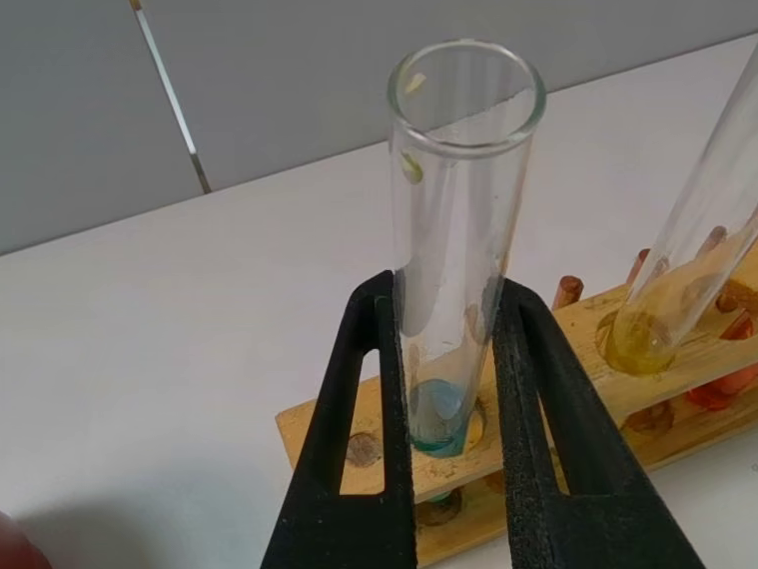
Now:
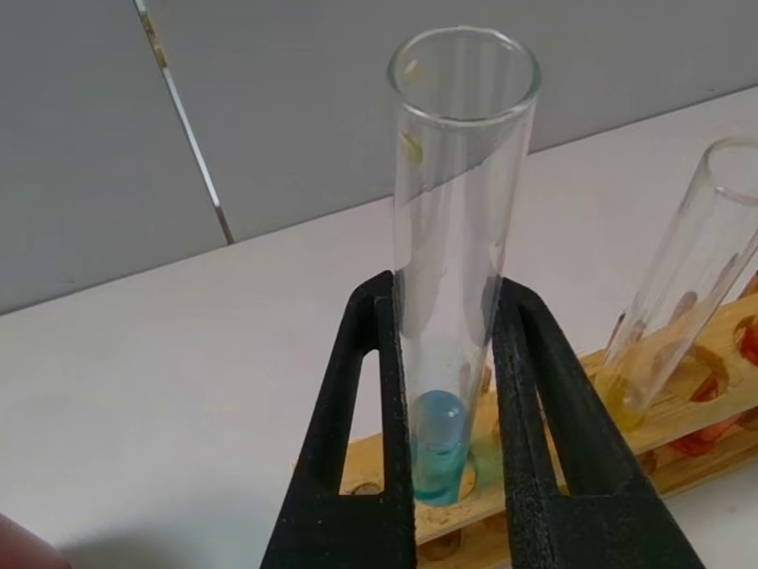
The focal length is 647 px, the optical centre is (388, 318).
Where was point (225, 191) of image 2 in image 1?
[201, 139]
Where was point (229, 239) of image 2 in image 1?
[205, 188]
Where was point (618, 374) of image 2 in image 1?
[643, 311]
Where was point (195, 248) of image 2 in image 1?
[170, 197]
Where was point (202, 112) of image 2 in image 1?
[172, 40]
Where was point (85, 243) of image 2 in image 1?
[46, 191]
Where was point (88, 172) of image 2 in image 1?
[46, 108]
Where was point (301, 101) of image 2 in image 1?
[282, 30]
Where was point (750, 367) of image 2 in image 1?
out of view
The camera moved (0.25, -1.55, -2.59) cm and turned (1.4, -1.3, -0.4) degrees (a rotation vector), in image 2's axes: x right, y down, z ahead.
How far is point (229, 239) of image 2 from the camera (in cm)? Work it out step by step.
Same point in image 1: (205, 188)
Lens distortion: small
With the camera's turn undone = (205, 188) rotated by (-1.4, 1.3, 0.4) degrees = (222, 204)
Shift in y = 204 - 239 = -35 px
Pixels from centre = 204 - 318 = -114 px
Depth = (focal length * move down - pixels from centre * move ahead) / shift = (647 * (-1.55) - (-114) * (-2.59)) / (-35) = (-1002.85 - 295.26) / (-35) = -1298.11 / (-35) = 37.1 cm
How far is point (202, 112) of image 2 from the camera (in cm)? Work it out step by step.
Same point in image 1: (172, 40)
Lens distortion: small
With the camera's turn undone = (172, 40) rotated by (-1.4, 1.3, 0.4) degrees = (192, 59)
Shift in y = 59 - 112 = -53 px
Pixels from centre = 59 - 318 = -259 px
Depth = (focal length * move down - pixels from centre * move ahead) / shift = (647 * (-1.55) - (-259) * (-2.59)) / (-53) = (-1002.85 - 670.81) / (-53) = -1673.66 / (-53) = 31.6 cm
